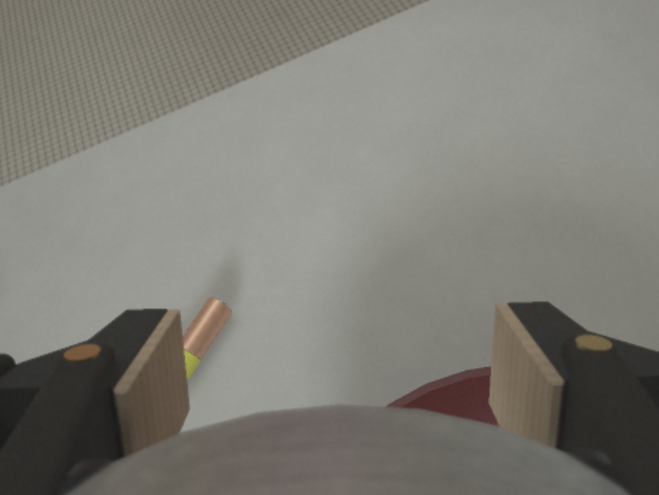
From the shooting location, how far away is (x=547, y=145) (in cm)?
31.4

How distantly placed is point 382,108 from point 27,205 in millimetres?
229

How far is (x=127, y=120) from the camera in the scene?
1.65m

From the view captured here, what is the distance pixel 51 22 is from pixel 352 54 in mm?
1943

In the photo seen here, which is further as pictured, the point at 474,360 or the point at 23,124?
the point at 23,124

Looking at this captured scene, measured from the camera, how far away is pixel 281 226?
32.1 cm

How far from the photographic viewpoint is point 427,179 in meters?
0.32

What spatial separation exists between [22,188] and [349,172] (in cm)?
21.3

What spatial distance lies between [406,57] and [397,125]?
0.185 feet

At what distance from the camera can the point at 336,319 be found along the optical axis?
11.32 inches

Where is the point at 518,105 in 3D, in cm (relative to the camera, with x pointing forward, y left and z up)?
(33.1, -10.9, 8.2)

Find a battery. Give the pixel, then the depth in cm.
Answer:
[204, 332], 28.4 cm

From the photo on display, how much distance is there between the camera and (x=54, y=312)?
322 mm

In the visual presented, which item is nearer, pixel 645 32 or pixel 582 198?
pixel 582 198

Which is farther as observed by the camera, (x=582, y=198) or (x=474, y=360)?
(x=582, y=198)

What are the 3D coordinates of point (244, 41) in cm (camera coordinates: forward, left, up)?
(171.9, 25.4, 61.3)

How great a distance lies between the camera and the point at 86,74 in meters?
1.78

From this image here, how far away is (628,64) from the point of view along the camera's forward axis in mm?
331
